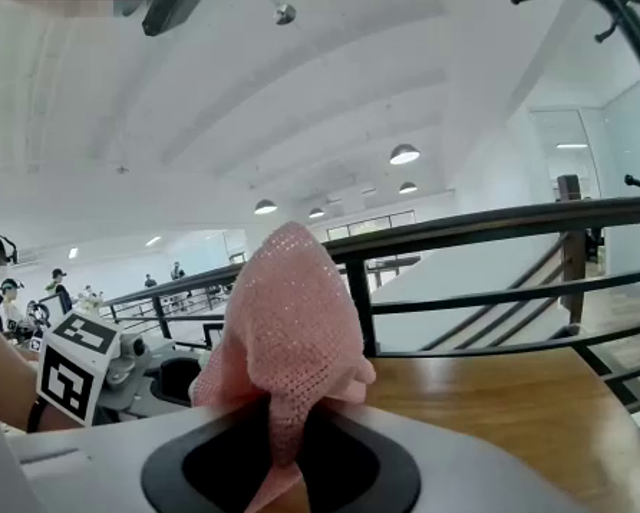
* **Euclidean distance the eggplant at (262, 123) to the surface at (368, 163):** no eggplant in view
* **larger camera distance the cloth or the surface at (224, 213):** the surface at (224, 213)
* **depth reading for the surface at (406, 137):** 16 feet
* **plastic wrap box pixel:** not in frame
